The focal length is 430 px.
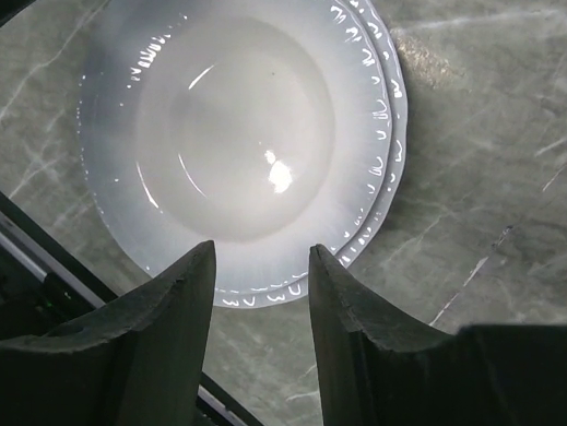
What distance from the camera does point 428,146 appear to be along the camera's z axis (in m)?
0.24

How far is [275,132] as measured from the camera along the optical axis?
265mm

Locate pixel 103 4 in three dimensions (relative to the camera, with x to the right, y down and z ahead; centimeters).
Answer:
(-13.1, -15.2, 30.4)

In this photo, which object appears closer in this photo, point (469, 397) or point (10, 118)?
point (469, 397)

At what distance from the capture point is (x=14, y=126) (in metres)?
0.36

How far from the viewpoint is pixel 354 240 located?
228 millimetres

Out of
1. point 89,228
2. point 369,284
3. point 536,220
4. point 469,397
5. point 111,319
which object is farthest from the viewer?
point 89,228

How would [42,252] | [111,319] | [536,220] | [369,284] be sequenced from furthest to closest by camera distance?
1. [42,252]
2. [369,284]
3. [536,220]
4. [111,319]

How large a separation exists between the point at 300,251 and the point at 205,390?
0.16 metres

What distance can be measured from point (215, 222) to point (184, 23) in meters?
0.12

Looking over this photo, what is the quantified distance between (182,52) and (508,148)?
0.19 metres

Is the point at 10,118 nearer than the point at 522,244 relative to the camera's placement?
No

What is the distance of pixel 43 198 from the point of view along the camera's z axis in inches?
14.07

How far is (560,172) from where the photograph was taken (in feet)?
0.72

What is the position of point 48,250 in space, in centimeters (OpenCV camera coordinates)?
(-20.4, 3.3, 36.8)

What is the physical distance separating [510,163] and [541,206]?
0.03m

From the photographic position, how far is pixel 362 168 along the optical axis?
0.23 m

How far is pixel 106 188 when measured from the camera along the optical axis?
275 millimetres

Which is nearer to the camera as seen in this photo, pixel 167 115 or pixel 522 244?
pixel 522 244

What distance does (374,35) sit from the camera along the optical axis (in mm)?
220

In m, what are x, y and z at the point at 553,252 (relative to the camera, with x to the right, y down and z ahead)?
(0.142, 0.021, 0.228)

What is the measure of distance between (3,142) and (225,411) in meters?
0.29

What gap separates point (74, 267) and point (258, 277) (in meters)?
0.20
